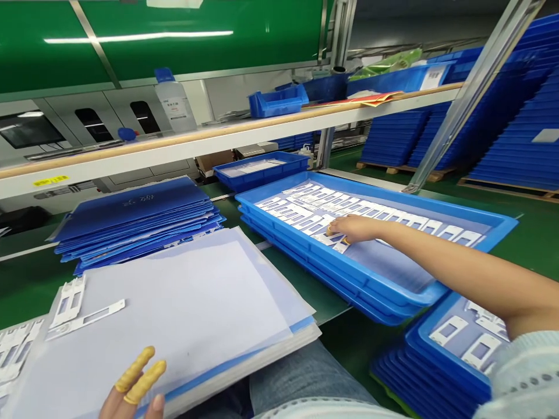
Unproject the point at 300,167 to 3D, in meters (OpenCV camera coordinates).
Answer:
(0.119, -0.356, 1.234)

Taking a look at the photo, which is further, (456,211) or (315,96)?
(315,96)

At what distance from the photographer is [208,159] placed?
1280 mm

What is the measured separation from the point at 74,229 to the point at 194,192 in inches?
16.84

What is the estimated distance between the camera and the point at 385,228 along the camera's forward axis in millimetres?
414

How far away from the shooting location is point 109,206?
0.572m

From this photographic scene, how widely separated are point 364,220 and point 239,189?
76.2 cm

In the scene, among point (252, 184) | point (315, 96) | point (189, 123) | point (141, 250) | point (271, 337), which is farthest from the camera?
point (252, 184)

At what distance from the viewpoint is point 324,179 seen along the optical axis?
786 millimetres

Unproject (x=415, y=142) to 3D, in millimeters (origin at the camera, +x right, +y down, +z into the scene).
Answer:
(1565, -1072, 2627)

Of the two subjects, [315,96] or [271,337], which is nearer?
[271,337]

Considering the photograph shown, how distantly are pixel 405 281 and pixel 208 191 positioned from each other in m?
1.439

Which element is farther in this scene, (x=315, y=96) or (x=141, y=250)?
(x=315, y=96)

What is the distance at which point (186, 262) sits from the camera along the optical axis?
43.2 cm

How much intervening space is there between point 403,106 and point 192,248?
0.822m

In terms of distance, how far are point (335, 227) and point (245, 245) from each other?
0.241 m

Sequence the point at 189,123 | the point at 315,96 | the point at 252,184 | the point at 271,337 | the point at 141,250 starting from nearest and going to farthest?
the point at 271,337, the point at 189,123, the point at 141,250, the point at 315,96, the point at 252,184

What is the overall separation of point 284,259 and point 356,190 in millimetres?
410

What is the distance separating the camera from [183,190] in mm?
684

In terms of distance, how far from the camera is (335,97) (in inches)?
30.51

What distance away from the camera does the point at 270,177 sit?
1125 millimetres

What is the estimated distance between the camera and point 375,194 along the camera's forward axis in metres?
0.684

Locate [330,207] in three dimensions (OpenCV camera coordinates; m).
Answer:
(0.162, -0.010, 0.676)
